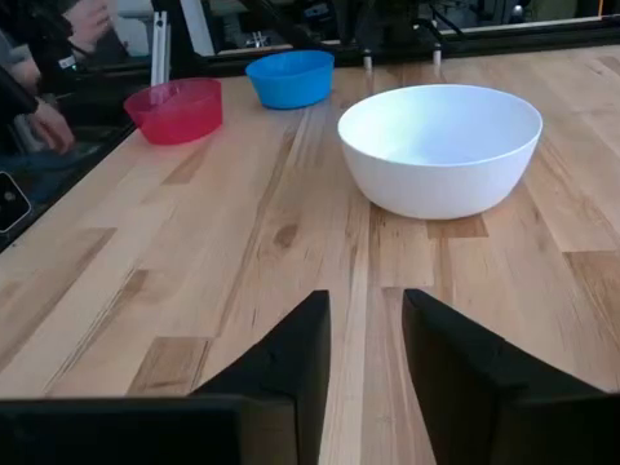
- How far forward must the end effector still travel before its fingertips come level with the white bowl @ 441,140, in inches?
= 12.2
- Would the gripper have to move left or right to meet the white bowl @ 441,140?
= right
